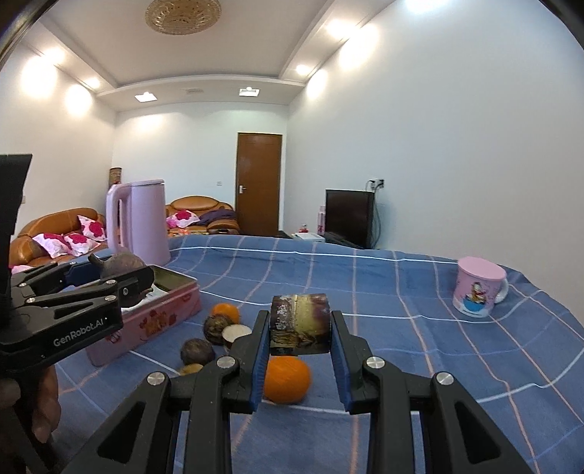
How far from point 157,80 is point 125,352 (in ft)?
13.68

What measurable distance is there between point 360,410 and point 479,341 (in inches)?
12.57

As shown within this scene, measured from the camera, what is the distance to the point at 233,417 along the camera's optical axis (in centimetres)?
14.9

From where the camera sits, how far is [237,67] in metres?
2.88

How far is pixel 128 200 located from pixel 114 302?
1.525ft

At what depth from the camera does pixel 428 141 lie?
1195 mm

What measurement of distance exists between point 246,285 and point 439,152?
1.32 m

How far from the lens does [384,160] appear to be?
165.9 centimetres

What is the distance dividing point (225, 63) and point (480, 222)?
3651 millimetres

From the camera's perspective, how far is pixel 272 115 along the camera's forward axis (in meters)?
4.32

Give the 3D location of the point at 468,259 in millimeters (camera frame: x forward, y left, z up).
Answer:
(360, -341, -35)

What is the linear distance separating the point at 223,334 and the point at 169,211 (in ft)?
12.94

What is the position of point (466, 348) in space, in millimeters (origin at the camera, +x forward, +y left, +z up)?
(225, -237, -145)

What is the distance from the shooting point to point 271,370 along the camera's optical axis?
177 mm

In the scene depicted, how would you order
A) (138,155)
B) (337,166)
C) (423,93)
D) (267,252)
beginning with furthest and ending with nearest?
(138,155)
(337,166)
(423,93)
(267,252)

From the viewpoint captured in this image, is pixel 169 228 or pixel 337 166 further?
pixel 169 228

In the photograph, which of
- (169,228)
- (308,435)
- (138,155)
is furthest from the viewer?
(138,155)

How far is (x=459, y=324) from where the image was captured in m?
0.29

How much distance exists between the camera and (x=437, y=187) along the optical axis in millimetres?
1172

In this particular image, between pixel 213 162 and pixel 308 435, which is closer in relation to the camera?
pixel 308 435

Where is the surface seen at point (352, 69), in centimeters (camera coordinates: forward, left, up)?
(194.3, -60.7, 177.3)

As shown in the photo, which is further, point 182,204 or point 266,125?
point 266,125

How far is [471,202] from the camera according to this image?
93.8 centimetres
